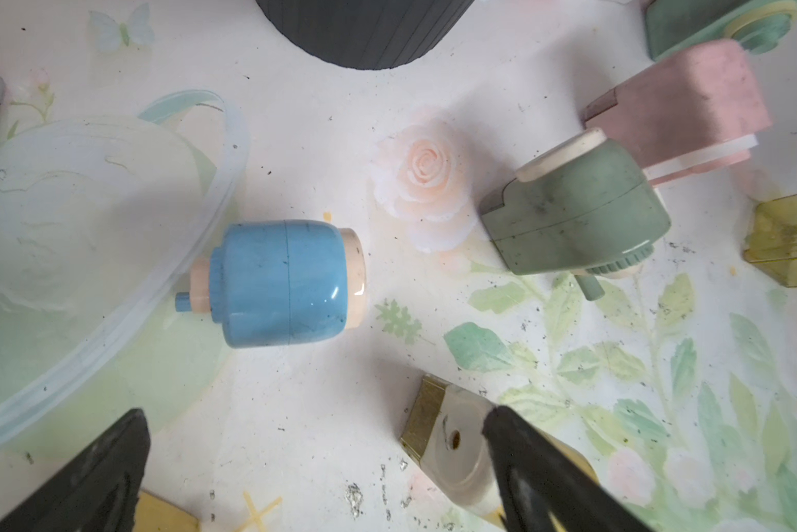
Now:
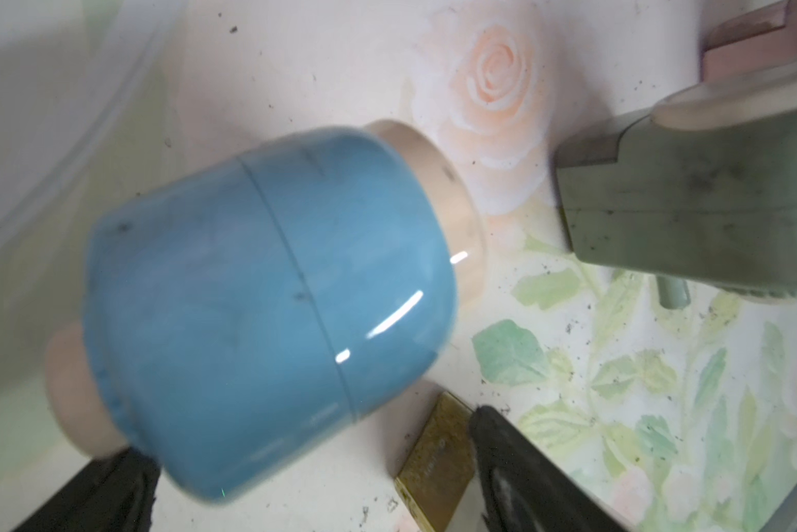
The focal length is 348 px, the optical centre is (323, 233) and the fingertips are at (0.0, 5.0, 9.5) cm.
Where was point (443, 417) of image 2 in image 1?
[425, 389]
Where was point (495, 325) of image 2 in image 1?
[460, 327]
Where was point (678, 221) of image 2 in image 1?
[542, 234]
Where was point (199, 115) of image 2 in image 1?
[254, 217]
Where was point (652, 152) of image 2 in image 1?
[516, 196]
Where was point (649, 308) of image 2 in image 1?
[595, 307]
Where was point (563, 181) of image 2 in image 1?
[486, 222]
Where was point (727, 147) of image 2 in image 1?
[543, 188]
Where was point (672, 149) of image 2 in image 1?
[523, 193]
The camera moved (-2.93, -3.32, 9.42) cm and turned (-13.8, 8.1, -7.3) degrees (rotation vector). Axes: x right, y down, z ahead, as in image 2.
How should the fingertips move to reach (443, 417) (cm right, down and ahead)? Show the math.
Same point in image 1: (425, 389)
Lens distortion: small
With the camera's turn undone = (425, 389) rotated by (13.8, -8.1, 7.3) degrees = (354, 301)
Parallax in y = 301 - 417 = -116 px
Pixels from centre = 301 - 233 = 68 px
Depth = (focal length * move down - pixels from centre * move ahead) / parallax = (348 * (-3.32) - 68 * 9.42) / (-116) = (-1155.36 - 640.56) / (-116) = -1795.92 / (-116) = 15.5 cm
Right of the camera ~ 5.4 cm
Down from the camera ~ 7.7 cm
From the fingertips = (right, down, depth) - fingertips = (5.4, 7.7, 15.5) - (0.0, 5.0, 9.5) = (5.4, 2.7, 6.0) cm
If I closed now, would that point be between the fingertips? no
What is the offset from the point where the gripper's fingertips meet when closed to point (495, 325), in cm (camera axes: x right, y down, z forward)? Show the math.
Same point in image 1: (460, 327)
Lens distortion: small
With the camera's turn undone = (460, 327) rotated by (13.8, -8.1, 7.3) degrees = (395, 251)
Parallax in x = 395 - 495 = -100 px
Pixels from centre = 395 - 323 = 72 px
Depth = (focal length * move right - pixels from centre * move ahead) / parallax = (348 * (-2.93) - 72 * 9.42) / (-100) = (-1019.64 - 678.24) / (-100) = -1697.88 / (-100) = 17.0 cm
Right of the camera ~ 8.4 cm
Down from the camera ~ 4.2 cm
From the fingertips = (right, down, depth) - fingertips = (8.4, 4.2, 17.0) - (0.0, 5.0, 9.5) = (8.4, -0.8, 7.5) cm
If I closed now, would that point be between the fingertips? no
